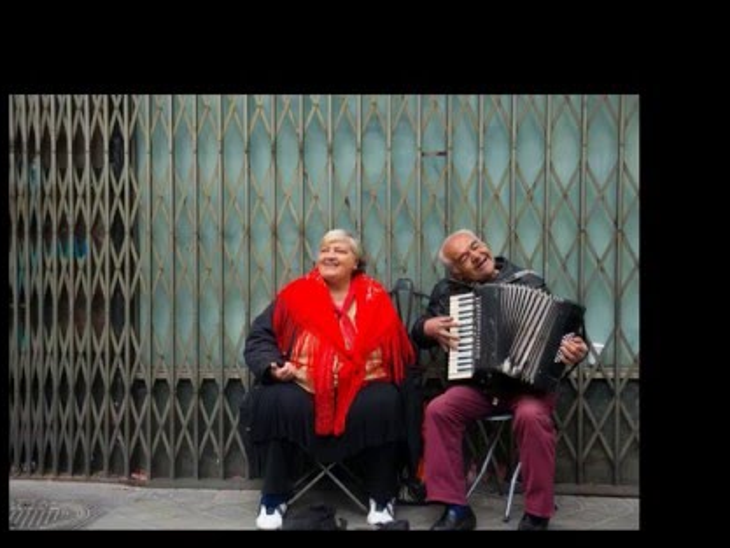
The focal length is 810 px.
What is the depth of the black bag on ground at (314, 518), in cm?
443.8
